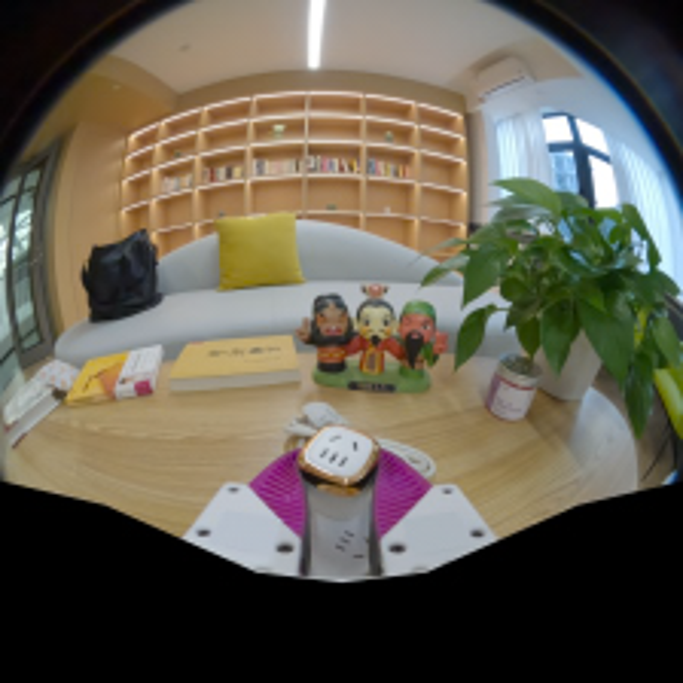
please estimate depth for the spot at (297,245)
Give it in centimetres. Reply in plain English.
Answer:
I'd estimate 124.4cm.
I'm trying to figure out how much farther back the spot at (562,339) is than the spot at (251,525). Any idea? Give it in centimetres. Reply in plain English.
Answer:
Close to 15.6cm.
From this vantage point, how far off is the spot at (263,208)? Give it in centimetres. Reply in plain English.
Answer:
Around 237.7cm.
